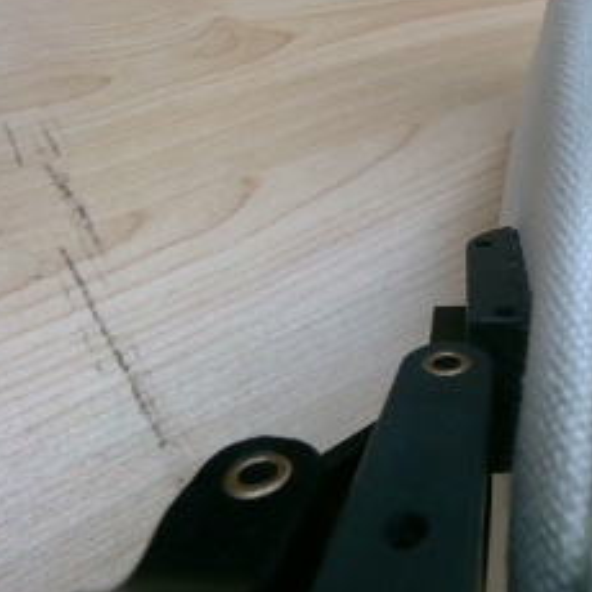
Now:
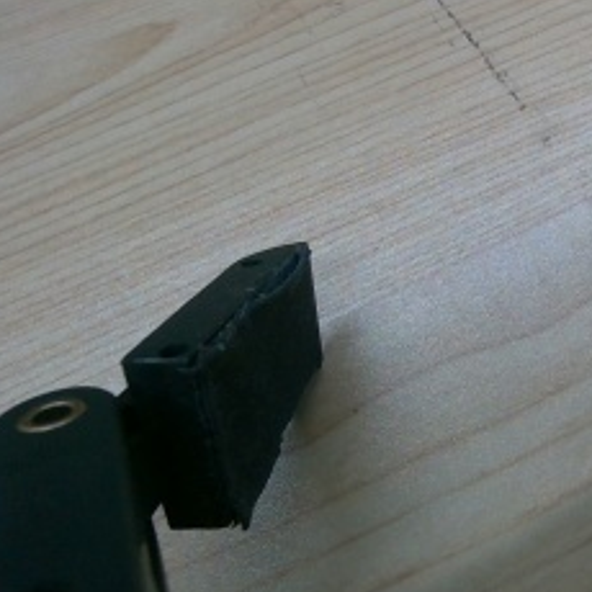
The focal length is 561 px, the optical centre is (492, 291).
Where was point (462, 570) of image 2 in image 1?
out of view
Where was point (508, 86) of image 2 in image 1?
[153, 417]
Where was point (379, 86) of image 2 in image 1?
[3, 425]
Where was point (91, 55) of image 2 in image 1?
out of view
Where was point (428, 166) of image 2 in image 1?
[44, 526]
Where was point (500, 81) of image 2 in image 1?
[146, 411]
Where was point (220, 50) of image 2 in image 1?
out of view
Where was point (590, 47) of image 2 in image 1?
[246, 367]
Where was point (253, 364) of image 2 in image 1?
on the gripper
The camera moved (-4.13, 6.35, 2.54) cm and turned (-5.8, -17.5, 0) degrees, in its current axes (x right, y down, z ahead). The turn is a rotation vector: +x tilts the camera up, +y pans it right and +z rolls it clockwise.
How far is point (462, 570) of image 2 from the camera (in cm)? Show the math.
Match in image 1: out of view, so can't triangulate
Estimated depth ≈ 8.8 cm
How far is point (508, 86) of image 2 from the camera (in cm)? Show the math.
Match in image 1: (153, 417)
Lens distortion: small
Corrected for the turn = (153, 417) rotated by (5.8, 17.5, 0) degrees = (359, 347)
Shift in y = 347 − 86 = 261 px
Pixels from centre = 347 − 291 = 56 px
Depth = (focal length × move down − pixels from centre × move ahead) / shift = (561 × 6.35 − 56 × 2.54) / 261 = (3562.35 − 142.24) / 261 = 3420.11 / 261 = 13.1 cm
